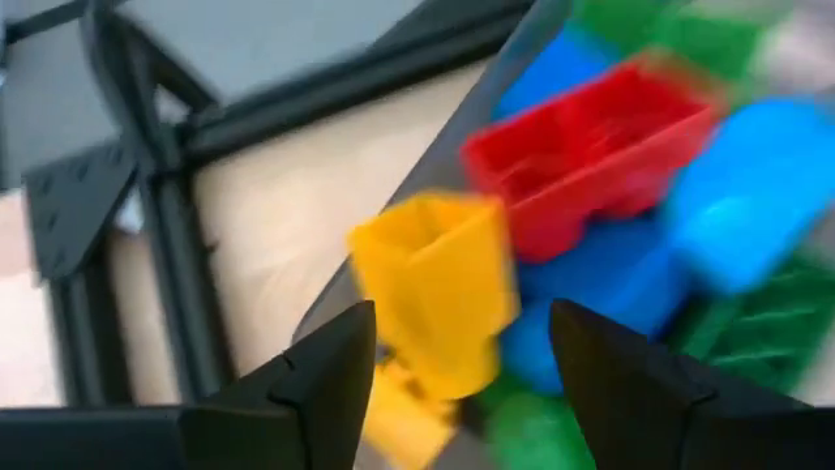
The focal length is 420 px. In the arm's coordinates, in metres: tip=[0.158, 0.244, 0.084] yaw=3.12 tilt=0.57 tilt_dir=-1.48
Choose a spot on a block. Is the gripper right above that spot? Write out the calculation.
Block: at (431, 253)
Going straight down, the gripper lands at: (459, 312)
Error right in the image ≈ -0.006 m
Error up in the image ≈ 0.014 m
Image right, in the arm's axes = (cos(yaw), sin(yaw)) = (cos(3.12), sin(3.12)) = (-1.000, 0.022)
Image up, in the arm's axes = (-sin(yaw), cos(yaw)) = (-0.022, -1.000)
Move = error right × image right + error up × image up = -0.006 × (-1.000, 0.022) + 0.014 × (-0.022, -1.000) = (0.006, -0.014) m
New position = tip + move = (0.158, 0.244) + (0.006, -0.014) = (0.164, 0.230) m
Length of the move = √(0.006² + (-0.014)²) = 0.015 m
Lined up (within 0.02 m)? 0.015 < 0.02, so yes
